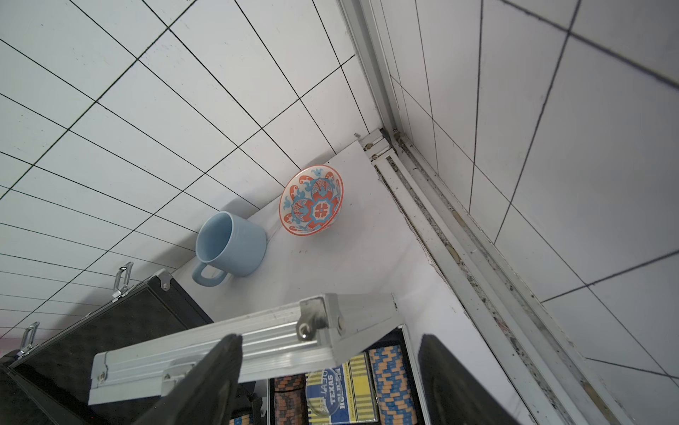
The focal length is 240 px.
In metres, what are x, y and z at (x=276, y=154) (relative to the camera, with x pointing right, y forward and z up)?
(-0.103, 0.442, 0.099)

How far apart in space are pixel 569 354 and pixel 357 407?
0.244 m

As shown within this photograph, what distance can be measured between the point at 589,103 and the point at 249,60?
13.54 inches

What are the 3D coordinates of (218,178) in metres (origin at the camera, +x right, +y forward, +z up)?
(-0.209, 0.441, 0.058)

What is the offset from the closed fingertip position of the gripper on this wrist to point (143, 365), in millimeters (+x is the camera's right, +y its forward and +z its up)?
(-128, 65, -46)

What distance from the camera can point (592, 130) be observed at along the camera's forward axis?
11.6 centimetres

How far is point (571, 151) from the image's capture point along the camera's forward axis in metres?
0.134

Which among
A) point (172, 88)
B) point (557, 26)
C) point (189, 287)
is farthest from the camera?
point (189, 287)

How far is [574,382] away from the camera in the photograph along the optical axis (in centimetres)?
25.2

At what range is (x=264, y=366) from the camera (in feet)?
0.410

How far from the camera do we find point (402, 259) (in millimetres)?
346

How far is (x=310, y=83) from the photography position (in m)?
0.366

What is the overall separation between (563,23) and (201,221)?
559mm

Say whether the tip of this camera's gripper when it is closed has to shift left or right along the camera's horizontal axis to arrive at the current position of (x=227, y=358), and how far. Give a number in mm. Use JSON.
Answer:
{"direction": "left", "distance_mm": 37}

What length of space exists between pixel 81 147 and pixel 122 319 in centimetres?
23.1

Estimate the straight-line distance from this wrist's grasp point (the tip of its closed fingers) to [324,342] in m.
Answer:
0.021

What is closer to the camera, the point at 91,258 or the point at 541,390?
the point at 541,390

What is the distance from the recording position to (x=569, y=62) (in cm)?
10.9

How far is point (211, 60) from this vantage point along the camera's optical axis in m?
0.308

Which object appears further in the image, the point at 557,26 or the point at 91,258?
the point at 91,258

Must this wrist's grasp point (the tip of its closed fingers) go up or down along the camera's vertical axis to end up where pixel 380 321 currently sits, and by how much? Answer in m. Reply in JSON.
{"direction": "down", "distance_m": 0.031}

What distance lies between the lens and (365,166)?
1.425 feet

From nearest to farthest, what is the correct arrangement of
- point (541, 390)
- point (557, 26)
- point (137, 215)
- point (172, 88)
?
point (557, 26) → point (541, 390) → point (172, 88) → point (137, 215)

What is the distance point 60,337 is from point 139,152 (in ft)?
0.856

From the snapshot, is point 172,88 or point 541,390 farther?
point 172,88

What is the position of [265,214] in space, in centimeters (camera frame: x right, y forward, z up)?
(-14.2, 50.8, -0.5)

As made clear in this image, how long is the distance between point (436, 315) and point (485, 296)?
67 mm
